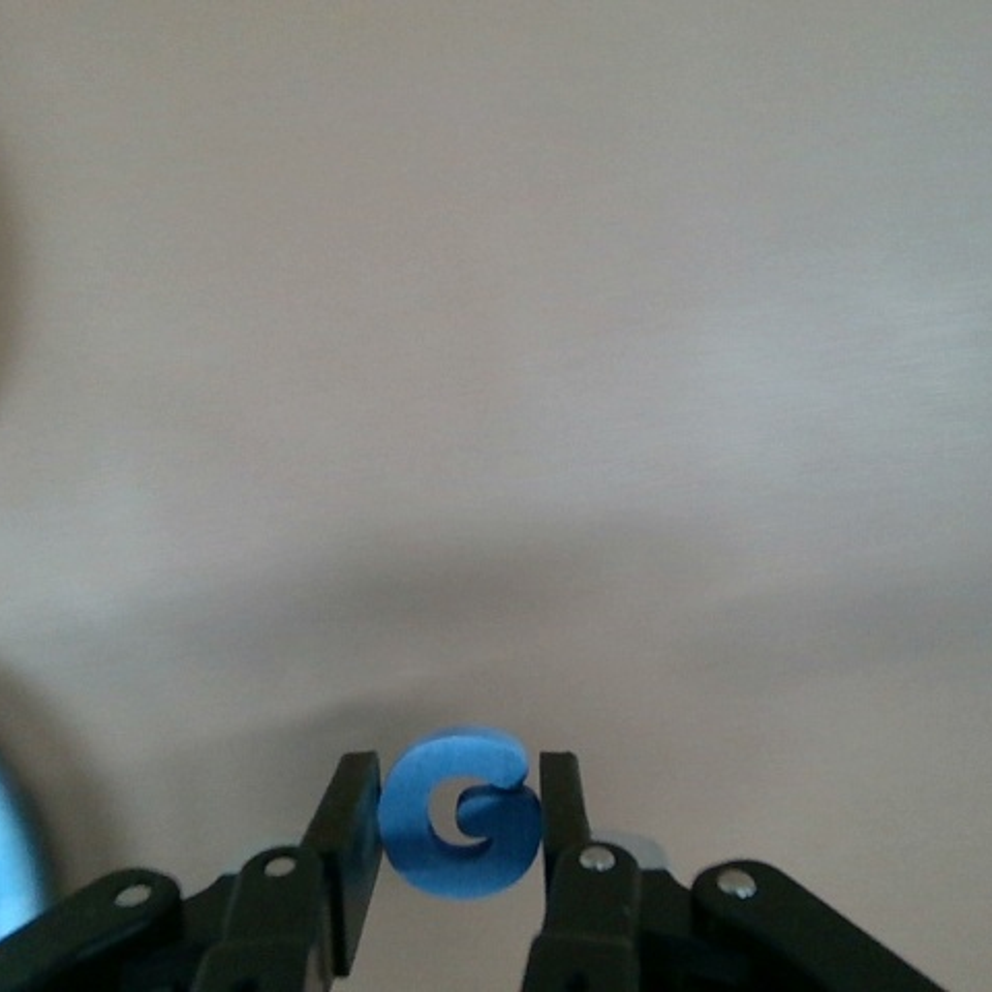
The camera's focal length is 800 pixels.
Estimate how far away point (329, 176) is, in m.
0.274
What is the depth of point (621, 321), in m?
0.266
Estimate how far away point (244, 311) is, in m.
0.278
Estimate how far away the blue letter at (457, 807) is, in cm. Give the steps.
True size: about 3.3 cm
Endpoints: (443, 737), (475, 897)
Apparent size = sqrt((475 - 443)^2 + (897 - 737)^2) = 163 px
Distance = focal length * true size / apparent size = 800 * 3.3 / 163 = 16.2 cm
